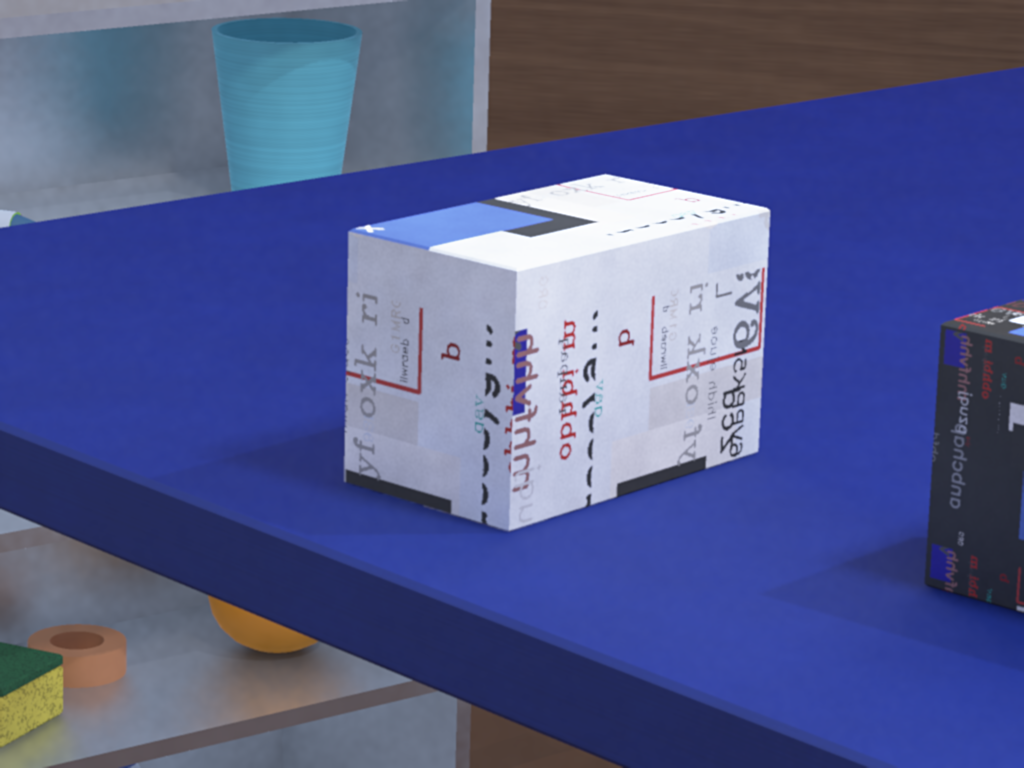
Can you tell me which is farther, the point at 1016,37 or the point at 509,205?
the point at 1016,37

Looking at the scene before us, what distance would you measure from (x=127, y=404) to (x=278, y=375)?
62mm

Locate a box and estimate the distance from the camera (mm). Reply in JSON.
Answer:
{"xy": [553, 348], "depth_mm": 1050}

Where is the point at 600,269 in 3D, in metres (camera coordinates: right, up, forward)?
(0.026, 0.034, 1.059)

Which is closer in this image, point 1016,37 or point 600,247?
point 600,247

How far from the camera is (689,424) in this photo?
1107 millimetres

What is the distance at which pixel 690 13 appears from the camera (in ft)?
11.496

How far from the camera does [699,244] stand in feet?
3.586

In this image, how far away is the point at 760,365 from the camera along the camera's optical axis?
113.0 centimetres

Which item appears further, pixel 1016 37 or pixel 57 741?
pixel 1016 37

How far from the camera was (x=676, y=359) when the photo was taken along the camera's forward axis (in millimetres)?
1096

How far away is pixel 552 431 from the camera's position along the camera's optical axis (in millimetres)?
1057

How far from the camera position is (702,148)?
1.602m

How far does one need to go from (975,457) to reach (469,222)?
0.182 meters

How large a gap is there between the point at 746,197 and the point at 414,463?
1.523ft

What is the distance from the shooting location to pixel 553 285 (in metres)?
1.044

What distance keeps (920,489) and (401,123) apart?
1024mm

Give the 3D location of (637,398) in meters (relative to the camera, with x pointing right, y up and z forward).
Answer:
(0.038, -0.004, 1.085)
